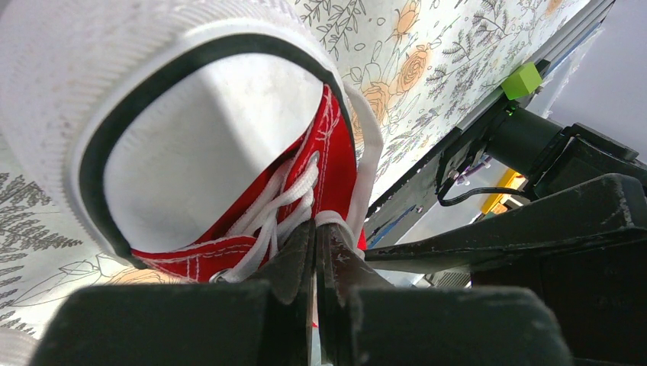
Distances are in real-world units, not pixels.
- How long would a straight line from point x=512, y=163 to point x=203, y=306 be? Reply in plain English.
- As the crow flies, point x=512, y=163 to point x=203, y=306 is 0.402 metres.
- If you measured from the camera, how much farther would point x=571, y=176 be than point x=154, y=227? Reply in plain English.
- Subtracting the depth of point x=154, y=227 from that of point x=571, y=176 gives 0.236 metres.
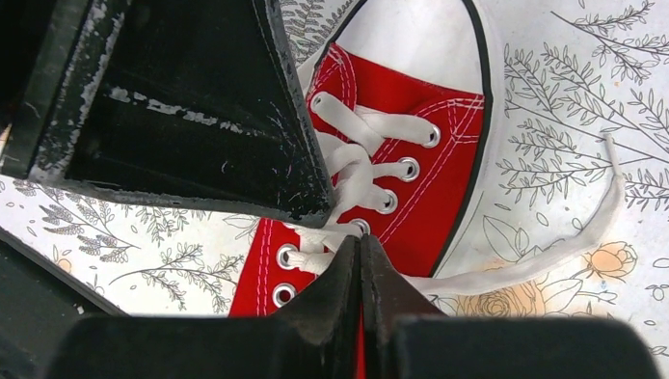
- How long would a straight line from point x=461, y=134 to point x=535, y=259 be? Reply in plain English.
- As the crow flies, point x=461, y=134 to point x=535, y=259 is 0.075 metres.
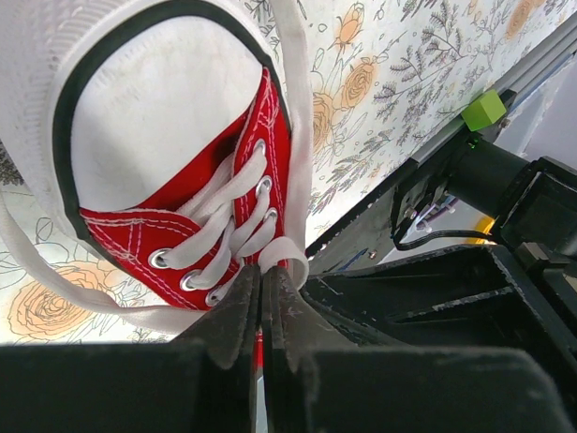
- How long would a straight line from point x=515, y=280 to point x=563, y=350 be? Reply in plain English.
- As the crow flies, point x=515, y=280 to point x=563, y=350 is 0.029 metres.
